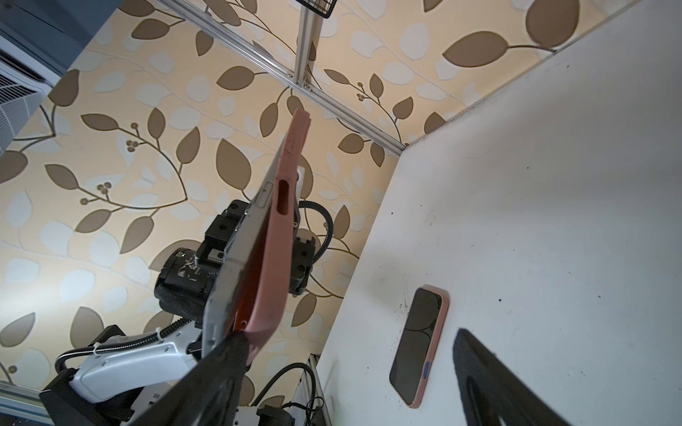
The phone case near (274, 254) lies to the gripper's left.
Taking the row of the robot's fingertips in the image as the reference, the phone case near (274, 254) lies above it.
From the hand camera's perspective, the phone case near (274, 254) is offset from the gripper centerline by 3.0 cm up.
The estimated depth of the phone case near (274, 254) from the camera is 9.3 cm.
